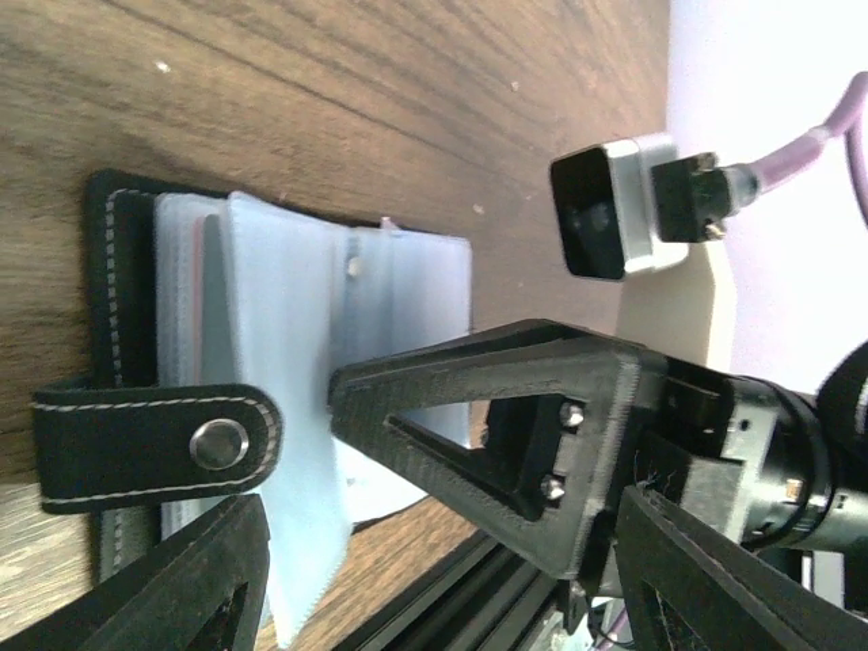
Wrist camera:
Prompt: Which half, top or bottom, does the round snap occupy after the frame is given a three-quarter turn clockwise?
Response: Bottom

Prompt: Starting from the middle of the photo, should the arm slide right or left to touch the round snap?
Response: Left

